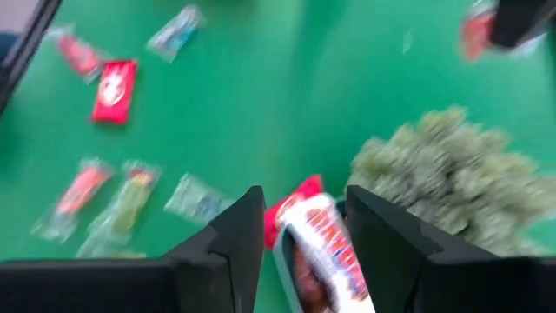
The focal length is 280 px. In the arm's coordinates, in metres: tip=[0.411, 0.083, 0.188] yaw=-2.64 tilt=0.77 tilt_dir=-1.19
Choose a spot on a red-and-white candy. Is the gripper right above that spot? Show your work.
Red-and-white candy: at (326, 239)
Going straight down, the gripper lands at: (264, 247)
Error right in the picture ≈ 0.043 m
Error up in the picture ≈ 0.001 m
Picture right, in the arm's axes = (cos(yaw), sin(yaw)) = (cos(-2.64), sin(-2.64)) = (-0.877, -0.481)
Picture up, in the arm's axes = (-sin(yaw), cos(yaw)) = (0.481, -0.877)
Move = error right × picture right + error up × picture up = 0.043 × (-0.877, -0.481) + 0.001 × (0.481, -0.877) = (-0.037, -0.022) m
Goal = tip + move = (0.411, 0.083) + (-0.037, -0.022) = (0.374, 0.061) m
Length of the move = √((-0.037)² + (-0.022)²) = 0.043 m
Lined up (within 0.02 m)? 0.043 ≥ 0.02, so no
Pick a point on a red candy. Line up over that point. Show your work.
Red candy: at (476, 33)
Going straight down, the gripper lands at: (264, 247)
Error right in the picture ≈ 0.100 m
Error up in the picture ≈ 0.099 m
Picture right, in the arm's axes = (cos(yaw), sin(yaw)) = (cos(-2.64), sin(-2.64)) = (-0.877, -0.481)
Picture up, in the arm's axes = (-sin(yaw), cos(yaw)) = (0.481, -0.877)
Move = error right × picture right + error up × picture up = 0.100 × (-0.877, -0.481) + 0.099 × (0.481, -0.877) = (-0.040, -0.135) m
Goal = tip + move = (0.411, 0.083) + (-0.040, -0.135) = (0.371, -0.052) m
Length of the move = √((-0.040)² + (-0.135)²) = 0.141 m
Lined up before the move (within 0.02 m)? 0.141 ≥ 0.02, so no
